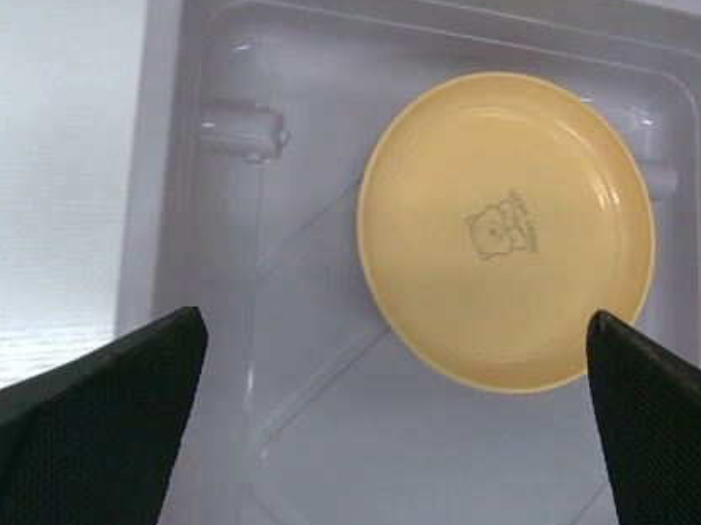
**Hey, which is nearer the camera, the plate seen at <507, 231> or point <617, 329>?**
Point <617, 329>.

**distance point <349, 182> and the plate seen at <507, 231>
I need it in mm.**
Approximately 108 mm.

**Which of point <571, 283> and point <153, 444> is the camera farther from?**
Point <571, 283>.

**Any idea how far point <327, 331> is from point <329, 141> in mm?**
Approximately 124 mm.

